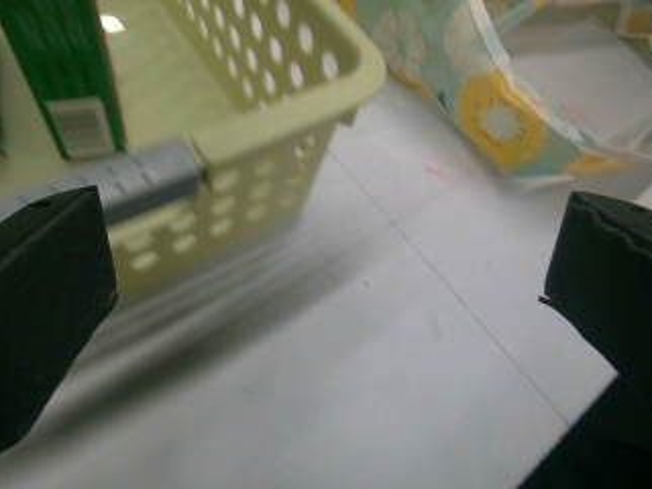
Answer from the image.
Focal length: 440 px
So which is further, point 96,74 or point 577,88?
point 577,88

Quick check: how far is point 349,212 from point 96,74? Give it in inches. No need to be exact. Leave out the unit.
5

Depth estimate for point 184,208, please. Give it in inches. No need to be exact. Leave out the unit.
5

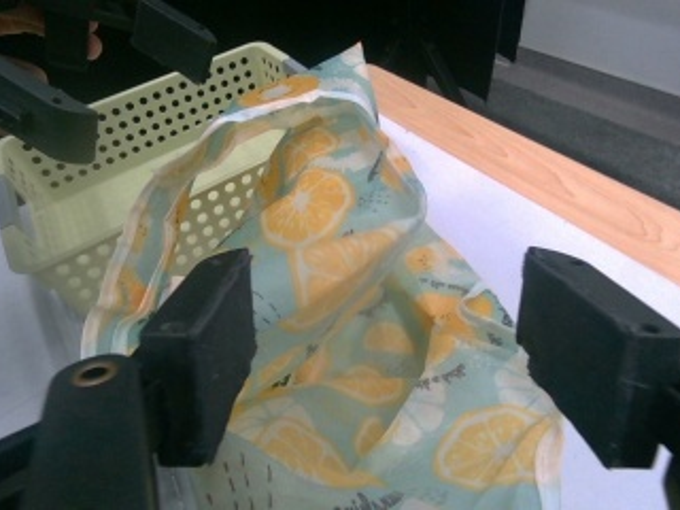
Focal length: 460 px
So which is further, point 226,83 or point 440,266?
point 226,83

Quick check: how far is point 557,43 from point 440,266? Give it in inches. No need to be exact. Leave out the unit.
65

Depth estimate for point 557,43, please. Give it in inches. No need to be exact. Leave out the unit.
63

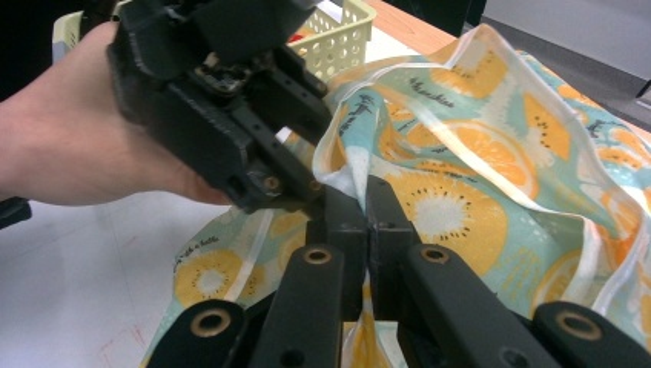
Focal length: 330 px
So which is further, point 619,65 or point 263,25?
point 619,65

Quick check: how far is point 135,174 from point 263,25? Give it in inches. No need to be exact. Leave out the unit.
3

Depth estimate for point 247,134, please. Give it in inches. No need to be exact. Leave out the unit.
5

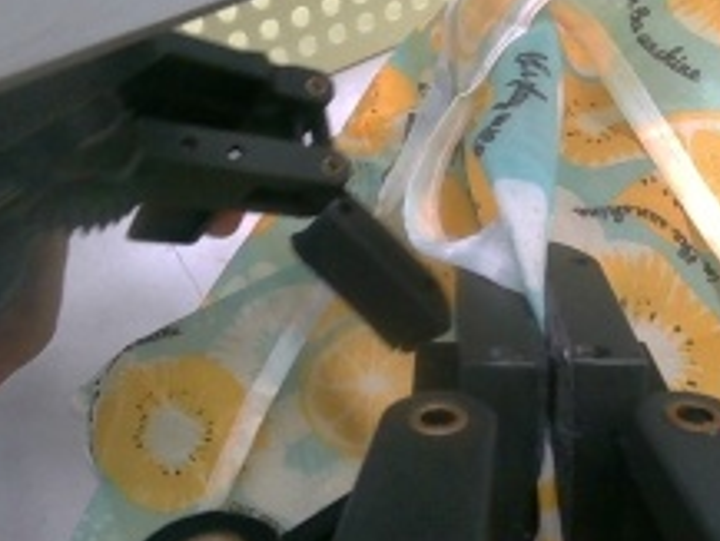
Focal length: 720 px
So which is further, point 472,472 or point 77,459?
point 77,459

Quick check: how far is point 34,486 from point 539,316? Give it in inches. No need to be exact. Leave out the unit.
8

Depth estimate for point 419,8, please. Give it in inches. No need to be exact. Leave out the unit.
14

